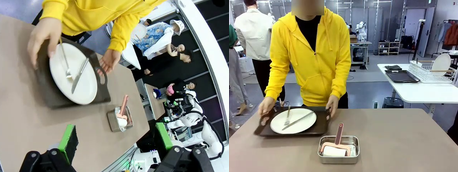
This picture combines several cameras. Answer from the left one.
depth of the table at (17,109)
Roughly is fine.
The camera is 306 millimeters from the table at (17,109).
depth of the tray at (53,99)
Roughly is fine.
The camera is 432 millimeters from the tray at (53,99).
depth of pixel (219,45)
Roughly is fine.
The camera is 3378 millimeters from pixel (219,45).
